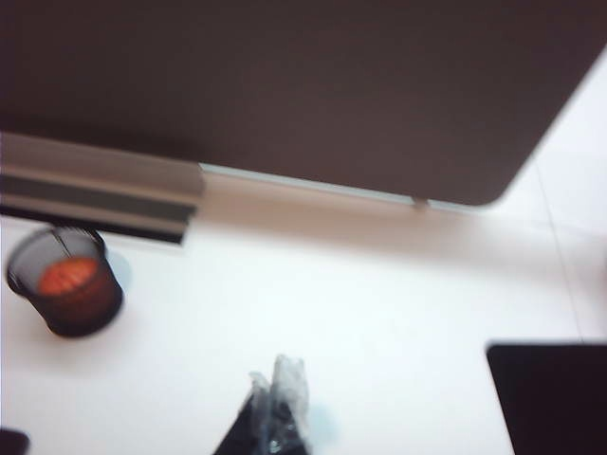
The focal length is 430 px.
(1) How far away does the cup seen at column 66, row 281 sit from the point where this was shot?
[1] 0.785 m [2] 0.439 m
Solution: 2
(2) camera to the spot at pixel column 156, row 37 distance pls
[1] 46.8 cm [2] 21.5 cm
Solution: 1
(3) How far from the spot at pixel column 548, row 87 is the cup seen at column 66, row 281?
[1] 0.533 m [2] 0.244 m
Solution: 1
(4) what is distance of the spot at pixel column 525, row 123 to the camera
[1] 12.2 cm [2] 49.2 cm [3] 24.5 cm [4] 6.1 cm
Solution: 2
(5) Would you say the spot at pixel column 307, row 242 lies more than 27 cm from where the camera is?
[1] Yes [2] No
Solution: 1
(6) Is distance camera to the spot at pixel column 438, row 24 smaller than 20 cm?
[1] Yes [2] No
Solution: 2
